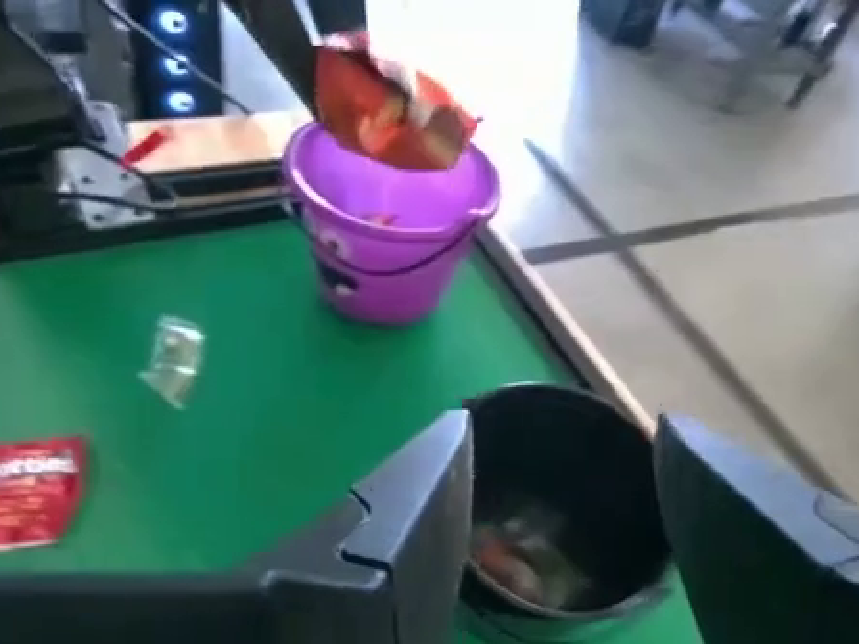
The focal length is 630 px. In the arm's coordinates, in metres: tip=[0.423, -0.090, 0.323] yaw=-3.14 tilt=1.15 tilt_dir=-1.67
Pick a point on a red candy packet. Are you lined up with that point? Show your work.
Red candy packet: pixel (6, 491)
Going straight down, the gripper lands: below the picture
Offset right in the picture ~ -0.262 m
Offset up in the picture ~ 0.132 m
Picture right, in the arm's axes = (cos(yaw), sin(yaw)) = (cos(-3.14), sin(-3.14)) = (-1.000, -0.002)
Picture up, in the arm's axes = (-sin(yaw), cos(yaw)) = (0.002, -1.000)
Move = offset right * picture right + offset up * picture up = -0.262 * (-1.000, -0.002) + 0.132 * (0.002, -1.000) = (0.262, -0.131) m
New position = tip + move = (0.423, -0.090) + (0.262, -0.131) = (0.685, -0.221) m
Distance to move = sqrt(0.262**2 + (-0.131)**2) = 0.293 m
Lined up (within 0.02 m)? 0.293 >= 0.02, so no
